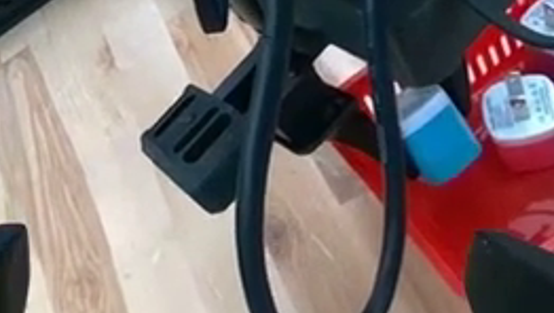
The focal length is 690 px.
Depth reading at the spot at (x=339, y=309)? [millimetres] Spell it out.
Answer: Three hundred thirty-five millimetres.
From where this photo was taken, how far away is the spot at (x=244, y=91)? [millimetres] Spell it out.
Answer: Two hundred fifty millimetres.
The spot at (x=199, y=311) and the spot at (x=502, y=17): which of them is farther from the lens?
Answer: The spot at (x=199, y=311).
